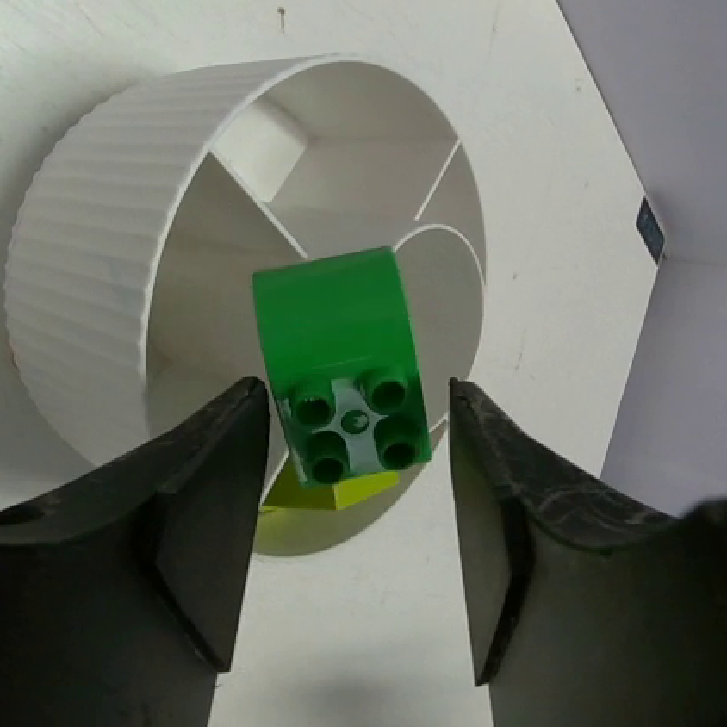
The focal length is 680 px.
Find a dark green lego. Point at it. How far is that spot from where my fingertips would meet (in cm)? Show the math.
Where the fingertips would meet: pixel (357, 396), depth ≈ 14.9 cm
Dark green lego: pixel (335, 331), depth ≈ 13.4 cm
Forward = object depth − fingertip depth = 13.4 − 14.9 = -1.5 cm
Right of the fingertips ≈ -0.4 cm
Down from the fingertips ≈ -1.4 cm
Distance = √(forward² + right² + down²) = √((-1.5)² + (-0.4)² + (-1.4)²) = 2.1 cm
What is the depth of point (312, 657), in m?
0.37
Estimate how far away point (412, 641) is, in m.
0.46
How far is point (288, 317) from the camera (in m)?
0.13
